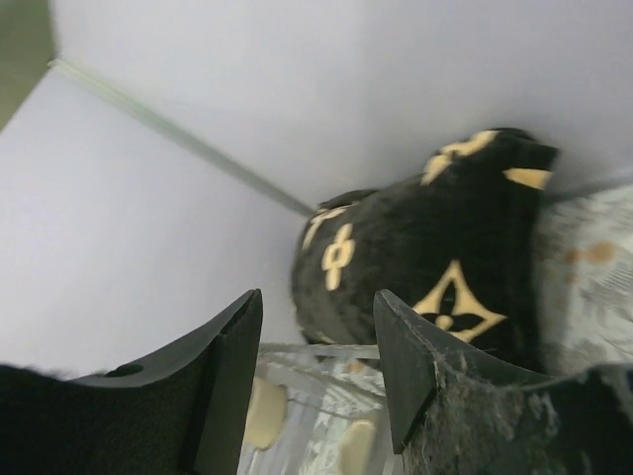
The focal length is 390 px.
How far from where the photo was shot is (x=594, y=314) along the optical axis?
0.54m

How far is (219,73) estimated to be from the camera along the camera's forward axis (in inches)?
29.20

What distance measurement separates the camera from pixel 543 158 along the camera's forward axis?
0.54m

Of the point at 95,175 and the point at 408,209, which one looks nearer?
the point at 408,209

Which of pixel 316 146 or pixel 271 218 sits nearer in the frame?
pixel 316 146

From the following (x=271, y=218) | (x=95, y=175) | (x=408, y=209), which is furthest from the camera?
(x=271, y=218)

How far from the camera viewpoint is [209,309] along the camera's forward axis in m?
0.96

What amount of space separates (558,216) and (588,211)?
5.1 cm

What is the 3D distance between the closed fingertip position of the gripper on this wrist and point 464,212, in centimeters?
46.2

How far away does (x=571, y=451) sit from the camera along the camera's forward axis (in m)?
0.04

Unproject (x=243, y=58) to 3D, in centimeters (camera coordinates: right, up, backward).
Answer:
(-13.6, 32.6, -68.5)

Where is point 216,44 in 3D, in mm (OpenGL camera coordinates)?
(-183, 348, -676)

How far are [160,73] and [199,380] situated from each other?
881 millimetres

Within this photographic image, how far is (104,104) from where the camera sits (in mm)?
910

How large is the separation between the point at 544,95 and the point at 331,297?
46.9 centimetres

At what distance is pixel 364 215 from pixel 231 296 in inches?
18.12

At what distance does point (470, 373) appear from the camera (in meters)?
0.07

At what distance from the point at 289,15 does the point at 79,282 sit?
0.69 m

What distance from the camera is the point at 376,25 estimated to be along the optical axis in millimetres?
540

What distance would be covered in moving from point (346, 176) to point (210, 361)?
2.797 ft

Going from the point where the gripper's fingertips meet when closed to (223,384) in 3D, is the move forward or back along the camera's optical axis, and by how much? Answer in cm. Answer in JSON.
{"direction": "back", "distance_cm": 6.1}

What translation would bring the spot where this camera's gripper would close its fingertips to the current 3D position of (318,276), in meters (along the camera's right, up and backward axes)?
(-0.001, -0.051, -0.629)

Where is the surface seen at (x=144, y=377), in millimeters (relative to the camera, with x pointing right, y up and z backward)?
(-29, -22, -63)

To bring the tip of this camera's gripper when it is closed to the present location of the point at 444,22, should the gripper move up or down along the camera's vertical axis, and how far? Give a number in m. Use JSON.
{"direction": "up", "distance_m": 0.307}

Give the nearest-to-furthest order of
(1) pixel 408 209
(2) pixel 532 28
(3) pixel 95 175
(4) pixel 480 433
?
(4) pixel 480 433 → (2) pixel 532 28 → (1) pixel 408 209 → (3) pixel 95 175

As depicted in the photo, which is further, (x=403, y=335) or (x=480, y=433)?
(x=403, y=335)

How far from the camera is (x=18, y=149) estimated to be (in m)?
0.82
